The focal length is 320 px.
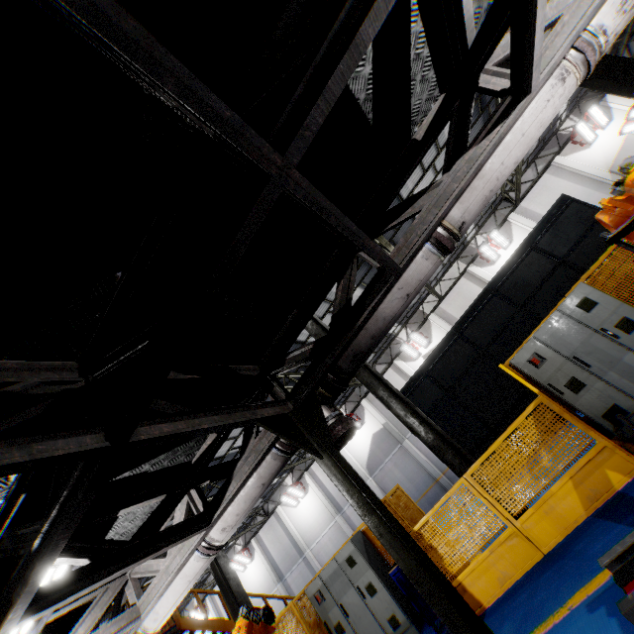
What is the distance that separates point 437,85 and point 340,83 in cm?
231

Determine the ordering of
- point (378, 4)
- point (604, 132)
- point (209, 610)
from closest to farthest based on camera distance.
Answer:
point (378, 4), point (604, 132), point (209, 610)

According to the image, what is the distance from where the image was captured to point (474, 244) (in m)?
21.6

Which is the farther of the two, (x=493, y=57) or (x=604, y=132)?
(x=604, y=132)

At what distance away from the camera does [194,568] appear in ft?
14.5

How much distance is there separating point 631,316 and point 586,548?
4132 mm

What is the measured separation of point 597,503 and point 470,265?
61.0 feet

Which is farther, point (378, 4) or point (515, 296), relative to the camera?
point (515, 296)

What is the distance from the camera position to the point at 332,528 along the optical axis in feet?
78.2

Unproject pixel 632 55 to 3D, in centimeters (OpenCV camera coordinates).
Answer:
(1848, -1529, 1856)

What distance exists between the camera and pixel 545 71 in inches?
111

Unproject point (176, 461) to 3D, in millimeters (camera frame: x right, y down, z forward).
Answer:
(-1853, 1906, 4191)

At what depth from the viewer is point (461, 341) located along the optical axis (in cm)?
1216

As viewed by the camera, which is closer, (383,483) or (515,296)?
(515,296)

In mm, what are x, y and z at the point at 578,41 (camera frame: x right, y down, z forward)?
(2348, -2482, 2852)

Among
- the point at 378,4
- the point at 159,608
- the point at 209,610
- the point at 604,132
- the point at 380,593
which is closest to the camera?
the point at 378,4

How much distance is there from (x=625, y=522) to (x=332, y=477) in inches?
155

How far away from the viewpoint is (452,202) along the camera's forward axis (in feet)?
10.3

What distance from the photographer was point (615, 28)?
9.38 feet

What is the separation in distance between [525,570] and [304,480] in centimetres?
2287

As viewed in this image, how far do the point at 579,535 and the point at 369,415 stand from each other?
19382 mm

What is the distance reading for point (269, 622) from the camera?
161 inches

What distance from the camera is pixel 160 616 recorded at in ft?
15.4
